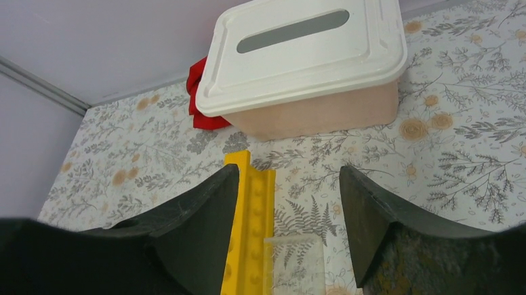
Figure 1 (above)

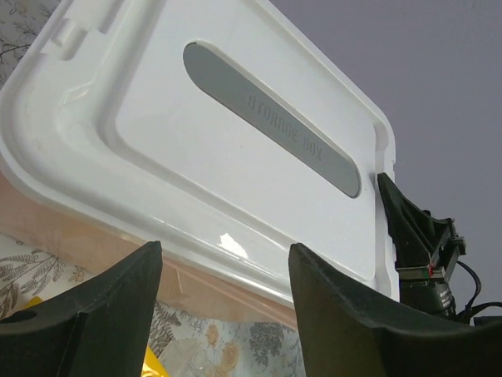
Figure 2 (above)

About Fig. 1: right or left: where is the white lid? right
